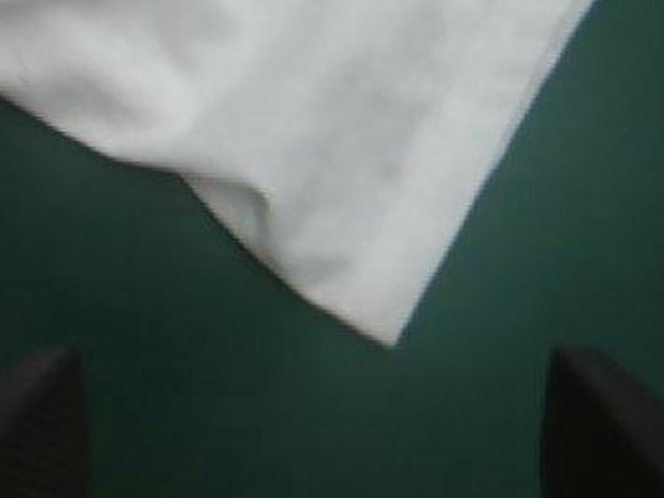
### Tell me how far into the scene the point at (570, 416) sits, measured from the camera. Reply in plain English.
The distance from the camera to the point at (570, 416) is 11.1 cm.

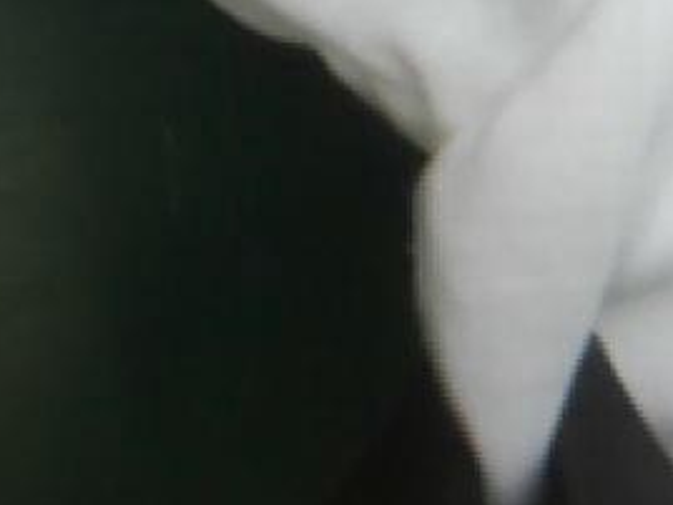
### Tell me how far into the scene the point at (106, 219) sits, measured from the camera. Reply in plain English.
The distance from the camera to the point at (106, 219) is 14.4 cm.

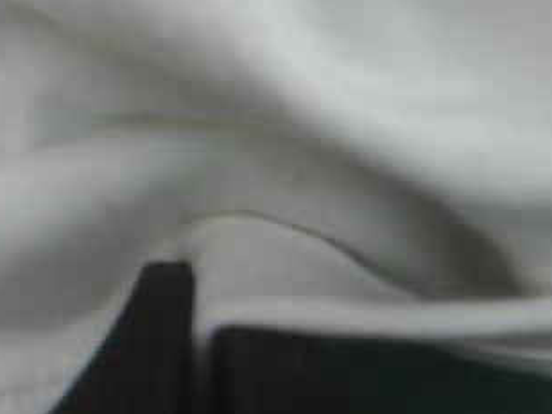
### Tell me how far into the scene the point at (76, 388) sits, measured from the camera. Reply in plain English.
The distance from the camera to the point at (76, 388) is 8.7 cm.

